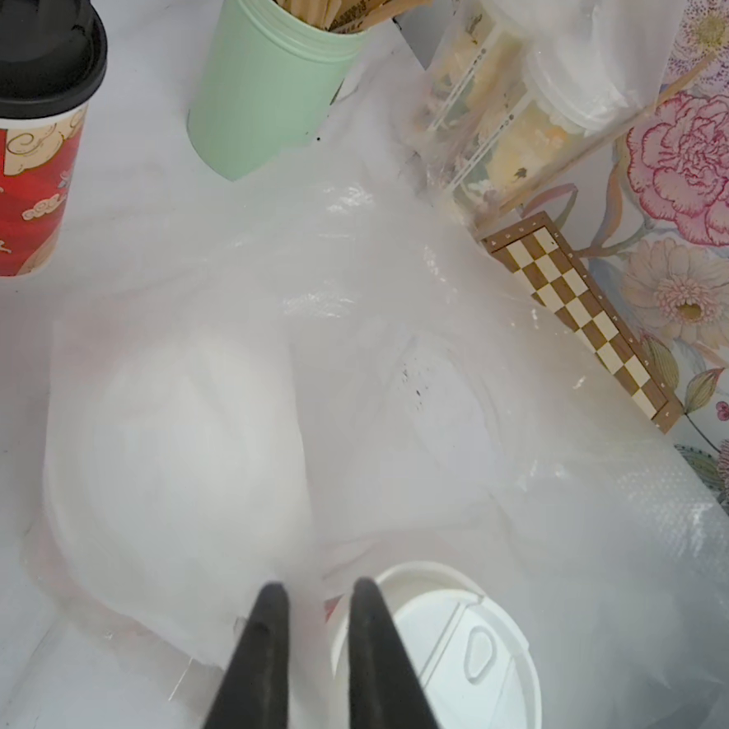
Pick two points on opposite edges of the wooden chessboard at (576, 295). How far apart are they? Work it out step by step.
Real size ≈ 24.1 cm
Endpoints: (511, 227), (680, 403)
Apparent size = √((680 - 511)² + (403 - 227)²) = 244 px
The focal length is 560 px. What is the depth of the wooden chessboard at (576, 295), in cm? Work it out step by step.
Depth = focal length · real size / apparent size = 560 · 24.1 / 244 = 55.3 cm
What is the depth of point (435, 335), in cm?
49.6
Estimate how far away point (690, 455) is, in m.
0.637
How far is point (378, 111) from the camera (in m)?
0.613
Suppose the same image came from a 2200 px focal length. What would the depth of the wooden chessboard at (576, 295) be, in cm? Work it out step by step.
Depth = focal length · real size / apparent size = 2200 · 24.1 / 244 = 217.3 cm
